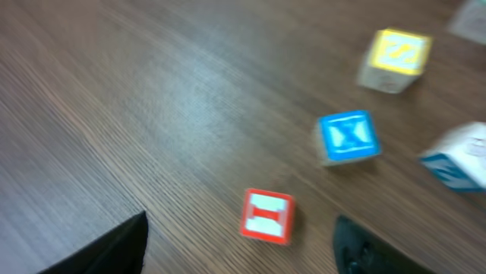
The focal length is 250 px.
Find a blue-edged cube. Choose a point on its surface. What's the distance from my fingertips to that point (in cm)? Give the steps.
Where the fingertips would meet: at (240, 226), depth ≈ 9.5 cm
Blue-edged cube: at (348, 143), depth ≈ 15.6 cm
Forward = object depth - fingertip depth = 15.6 - 9.5 = 6.1 cm
Right of the fingertips ≈ 6.8 cm
Down from the fingertips ≈ -3.0 cm
Total distance = √(forward² + right² + down²) = √(6.1² + 6.8² + (-3.0)²) = 9.6 cm
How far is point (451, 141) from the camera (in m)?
0.15
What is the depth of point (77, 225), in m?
0.20
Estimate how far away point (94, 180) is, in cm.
21.0
